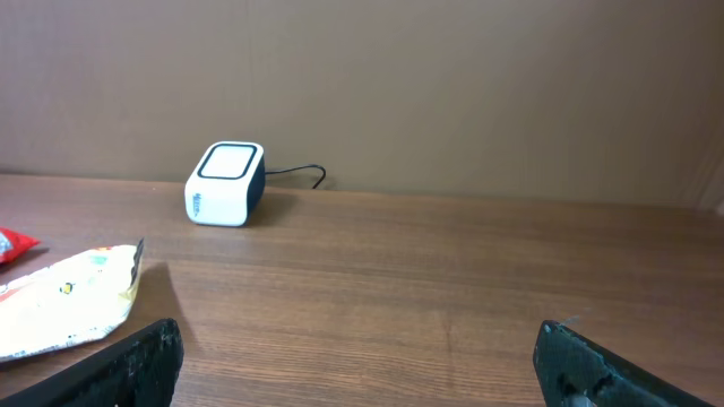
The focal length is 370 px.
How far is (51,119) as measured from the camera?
0.635m

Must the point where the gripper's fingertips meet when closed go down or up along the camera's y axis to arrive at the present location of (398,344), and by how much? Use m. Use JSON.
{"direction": "down", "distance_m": 0.093}

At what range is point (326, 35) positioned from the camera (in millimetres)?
541

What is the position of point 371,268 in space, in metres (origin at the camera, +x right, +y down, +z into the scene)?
(0.016, 0.078, 0.434)

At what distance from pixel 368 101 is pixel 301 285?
0.315 m

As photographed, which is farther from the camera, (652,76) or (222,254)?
(652,76)

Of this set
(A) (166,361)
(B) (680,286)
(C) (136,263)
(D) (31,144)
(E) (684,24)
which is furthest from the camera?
(D) (31,144)

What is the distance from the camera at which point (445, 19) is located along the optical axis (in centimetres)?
51.8

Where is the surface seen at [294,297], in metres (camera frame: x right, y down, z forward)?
(-0.067, 0.100, 0.386)

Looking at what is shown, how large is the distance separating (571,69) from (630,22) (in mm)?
88

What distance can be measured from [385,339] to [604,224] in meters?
0.415

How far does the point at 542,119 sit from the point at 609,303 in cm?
29.7

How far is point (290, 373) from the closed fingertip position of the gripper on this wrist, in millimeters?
239

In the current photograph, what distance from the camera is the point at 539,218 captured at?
1.830 ft

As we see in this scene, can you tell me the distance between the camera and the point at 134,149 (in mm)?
649

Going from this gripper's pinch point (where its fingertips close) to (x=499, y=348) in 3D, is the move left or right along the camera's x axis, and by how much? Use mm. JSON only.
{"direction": "right", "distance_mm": 128}

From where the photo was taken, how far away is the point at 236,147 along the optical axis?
0.562 metres

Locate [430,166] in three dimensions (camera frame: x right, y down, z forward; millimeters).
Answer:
(121, -61, 617)

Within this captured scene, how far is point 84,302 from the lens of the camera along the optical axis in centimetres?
31.5

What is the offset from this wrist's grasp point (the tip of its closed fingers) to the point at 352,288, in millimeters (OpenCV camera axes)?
(-6, 59, 306)

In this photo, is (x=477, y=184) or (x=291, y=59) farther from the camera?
(x=477, y=184)

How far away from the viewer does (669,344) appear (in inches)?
13.35

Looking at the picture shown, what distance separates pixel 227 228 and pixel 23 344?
0.250m

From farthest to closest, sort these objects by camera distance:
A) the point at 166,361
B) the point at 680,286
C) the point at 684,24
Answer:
the point at 684,24 → the point at 680,286 → the point at 166,361

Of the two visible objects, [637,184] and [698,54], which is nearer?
[698,54]

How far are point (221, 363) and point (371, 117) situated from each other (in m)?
0.414

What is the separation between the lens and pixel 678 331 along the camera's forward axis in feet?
1.157
